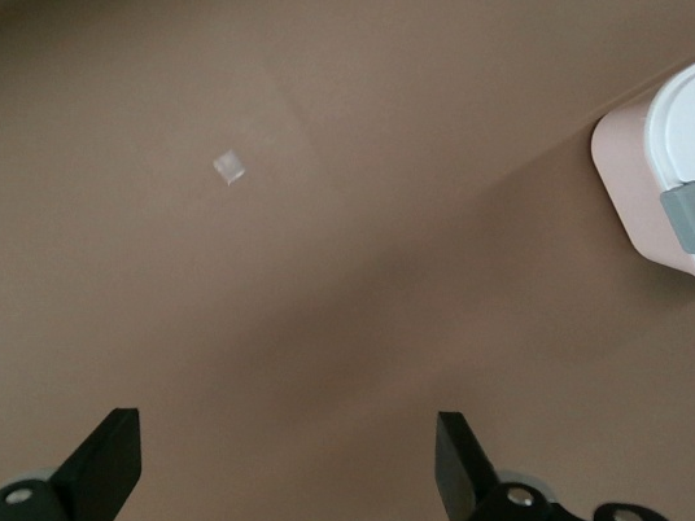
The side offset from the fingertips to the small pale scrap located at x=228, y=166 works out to nine centimetres left.
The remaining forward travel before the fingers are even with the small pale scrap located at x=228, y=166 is forty centimetres.
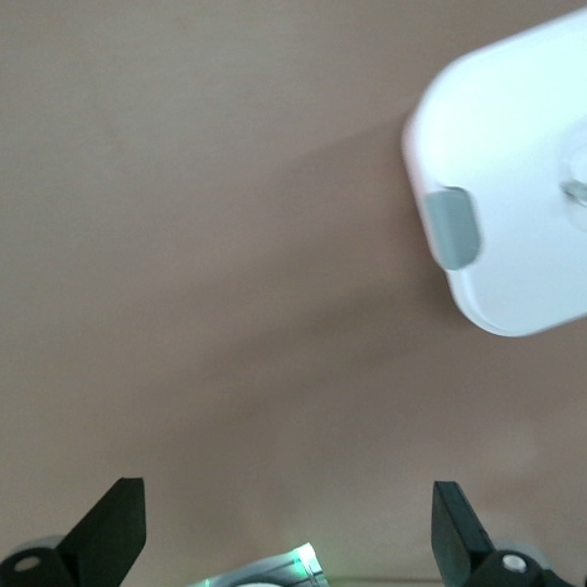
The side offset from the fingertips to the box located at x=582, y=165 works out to twenty-two centimetres right.
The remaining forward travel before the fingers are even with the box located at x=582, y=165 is twenty-four centimetres.
